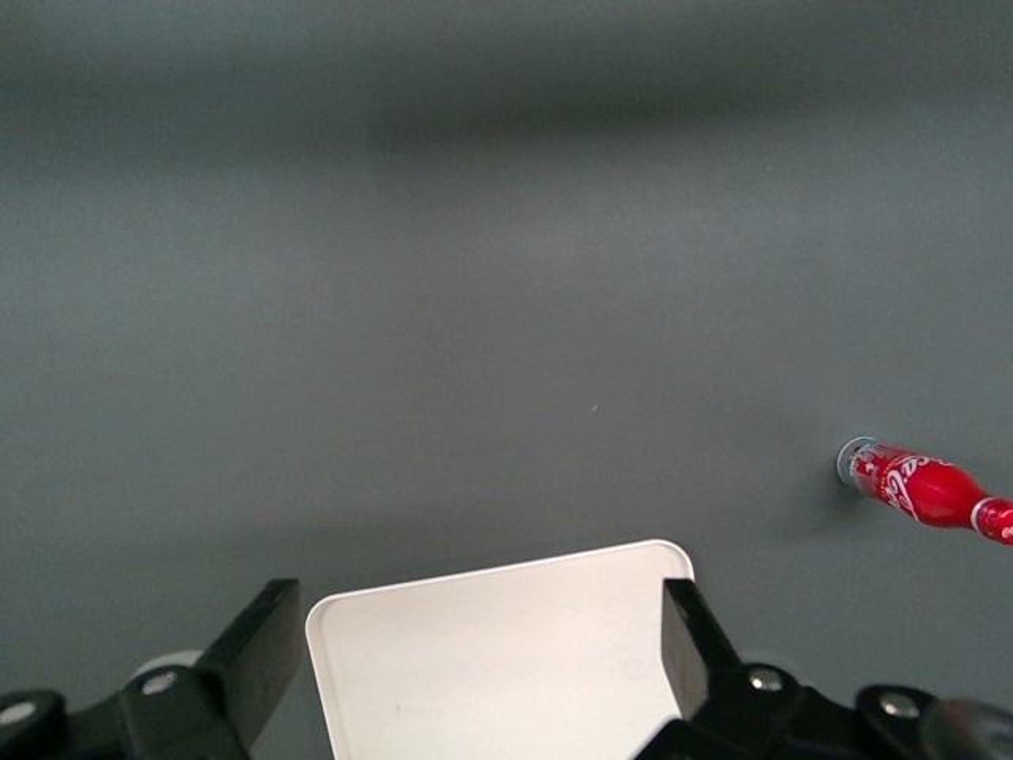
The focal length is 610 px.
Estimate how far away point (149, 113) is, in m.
0.548
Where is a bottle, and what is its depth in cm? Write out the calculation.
Position in the image: (934, 491)
Endpoints: (918, 519), (938, 459)
Size in the image = sqrt((938 - 918)^2 + (519 - 459)^2) = 63 px
Actual size: about 4.9 cm
Depth = focal length * actual size / size in the image = 610 * 4.9 / 63 = 47.4 cm
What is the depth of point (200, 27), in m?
0.542
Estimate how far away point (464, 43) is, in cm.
54.3
